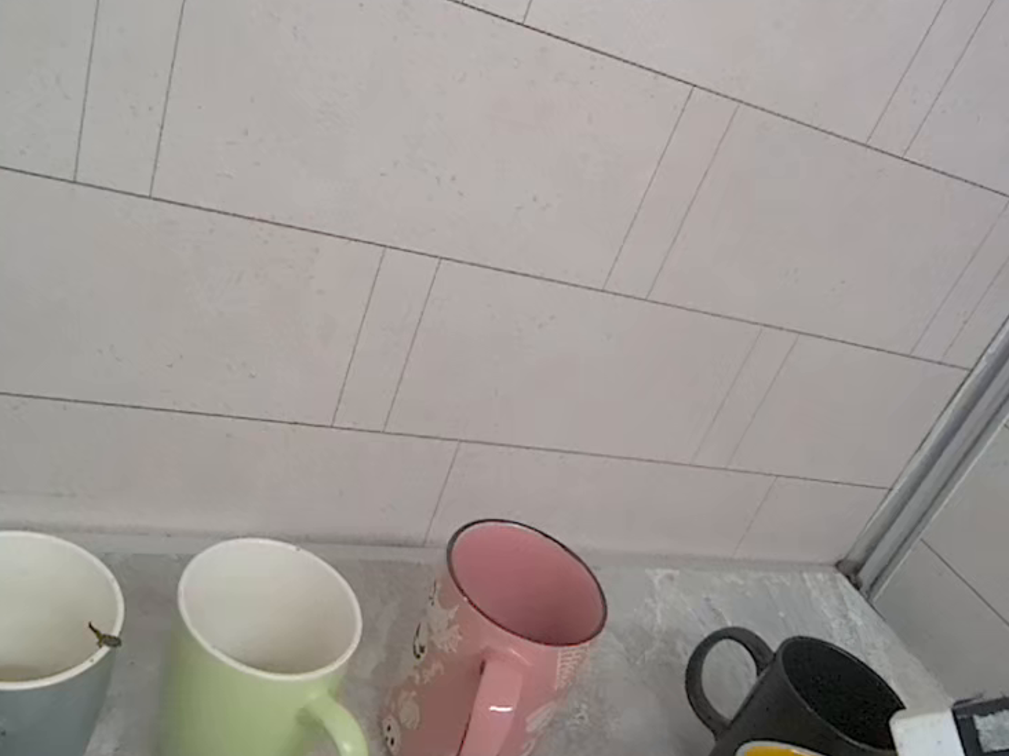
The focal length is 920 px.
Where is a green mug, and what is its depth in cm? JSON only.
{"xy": [265, 638], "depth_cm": 45.3}
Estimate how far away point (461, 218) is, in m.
0.561
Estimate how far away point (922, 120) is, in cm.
63.3
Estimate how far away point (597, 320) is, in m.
0.640
